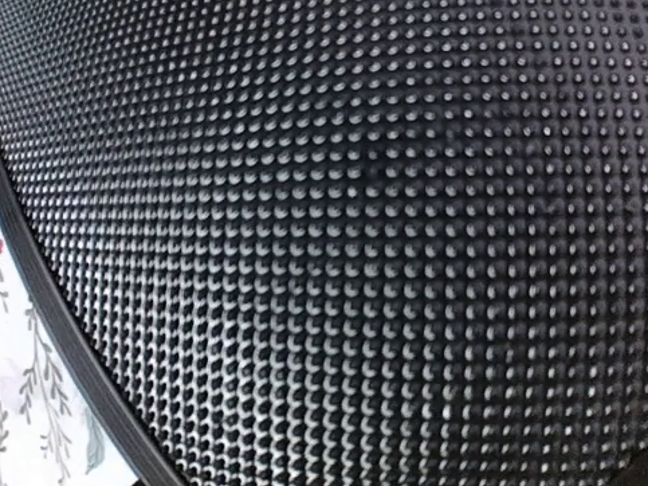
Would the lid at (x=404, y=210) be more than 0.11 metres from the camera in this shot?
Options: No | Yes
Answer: No
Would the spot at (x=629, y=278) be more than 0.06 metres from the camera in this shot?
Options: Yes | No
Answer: No
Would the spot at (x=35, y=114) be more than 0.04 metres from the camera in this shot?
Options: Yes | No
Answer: Yes
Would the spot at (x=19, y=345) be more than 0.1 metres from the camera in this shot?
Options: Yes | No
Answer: Yes
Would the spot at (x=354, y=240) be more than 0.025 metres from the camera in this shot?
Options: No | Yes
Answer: Yes
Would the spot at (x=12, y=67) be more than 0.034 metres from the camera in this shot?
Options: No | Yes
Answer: Yes
